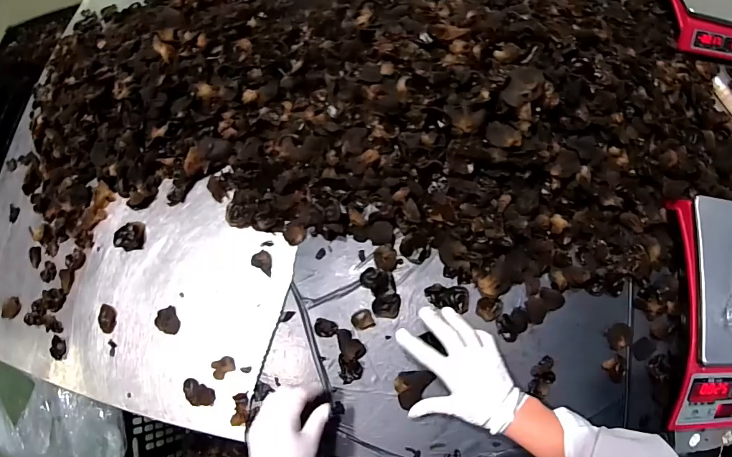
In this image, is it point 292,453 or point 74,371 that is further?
point 74,371

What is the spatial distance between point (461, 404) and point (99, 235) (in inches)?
24.22

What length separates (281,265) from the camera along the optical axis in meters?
0.590

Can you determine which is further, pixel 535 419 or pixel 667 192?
pixel 667 192

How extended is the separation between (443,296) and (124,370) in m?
0.484

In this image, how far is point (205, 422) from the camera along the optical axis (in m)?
0.533

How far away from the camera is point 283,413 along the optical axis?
0.428 m

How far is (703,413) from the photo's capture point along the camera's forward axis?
41.6 cm

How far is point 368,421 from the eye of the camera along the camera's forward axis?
0.515 meters

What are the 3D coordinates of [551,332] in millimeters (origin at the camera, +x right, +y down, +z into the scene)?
(236, 135, 520)

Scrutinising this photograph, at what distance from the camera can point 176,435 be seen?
948 mm

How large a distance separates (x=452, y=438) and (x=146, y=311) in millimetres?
469

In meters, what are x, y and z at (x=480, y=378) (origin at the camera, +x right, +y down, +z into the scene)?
(0.124, 0.168, 0.460)

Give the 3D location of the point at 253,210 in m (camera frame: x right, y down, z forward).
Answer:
(-0.154, -0.024, 0.588)

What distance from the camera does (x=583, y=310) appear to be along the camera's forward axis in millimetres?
526

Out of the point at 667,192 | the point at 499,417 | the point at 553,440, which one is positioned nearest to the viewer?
the point at 553,440

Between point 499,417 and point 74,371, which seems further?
point 74,371

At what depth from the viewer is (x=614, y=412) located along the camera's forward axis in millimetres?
470

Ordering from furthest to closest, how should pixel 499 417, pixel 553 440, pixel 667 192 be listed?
pixel 667 192, pixel 499 417, pixel 553 440

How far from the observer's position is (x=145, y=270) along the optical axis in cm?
61.8

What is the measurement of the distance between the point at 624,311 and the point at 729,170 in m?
0.324

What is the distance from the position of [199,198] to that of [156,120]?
6.20 inches

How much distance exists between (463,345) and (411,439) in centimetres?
14.2
